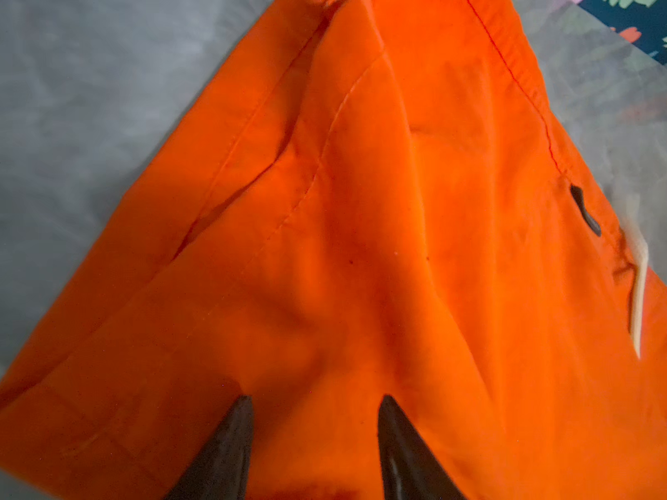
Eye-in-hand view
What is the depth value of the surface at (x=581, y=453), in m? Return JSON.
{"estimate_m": 0.172}

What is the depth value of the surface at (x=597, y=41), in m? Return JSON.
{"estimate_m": 0.276}

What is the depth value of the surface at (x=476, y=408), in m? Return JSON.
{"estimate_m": 0.130}

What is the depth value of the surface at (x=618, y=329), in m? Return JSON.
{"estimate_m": 0.210}

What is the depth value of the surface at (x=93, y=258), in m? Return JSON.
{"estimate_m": 0.081}

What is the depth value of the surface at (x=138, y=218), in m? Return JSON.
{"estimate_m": 0.088}

